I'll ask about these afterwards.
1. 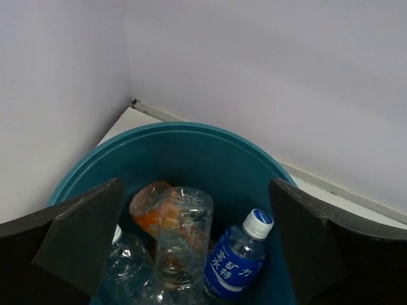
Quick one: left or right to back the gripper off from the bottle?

Left.

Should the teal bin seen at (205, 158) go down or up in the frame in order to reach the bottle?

Down.

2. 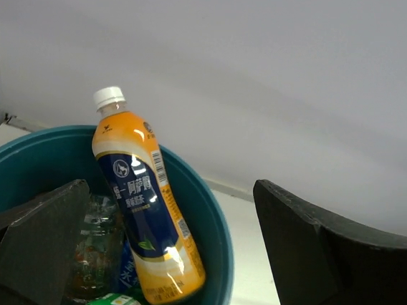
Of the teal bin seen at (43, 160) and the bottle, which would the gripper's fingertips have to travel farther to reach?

The teal bin.

